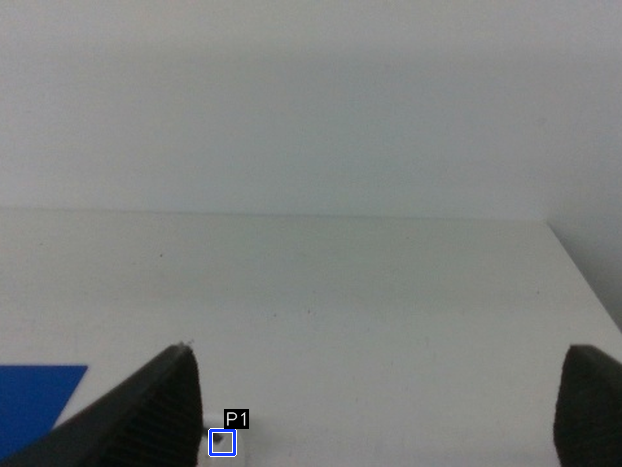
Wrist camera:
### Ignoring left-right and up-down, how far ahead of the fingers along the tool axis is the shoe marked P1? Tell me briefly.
Roughly 17.4 centimetres ahead of the tips.

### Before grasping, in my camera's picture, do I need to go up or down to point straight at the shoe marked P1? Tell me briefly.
In the picture, down.

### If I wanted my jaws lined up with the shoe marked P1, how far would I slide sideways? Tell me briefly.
From here, 8.0 centimetres left.

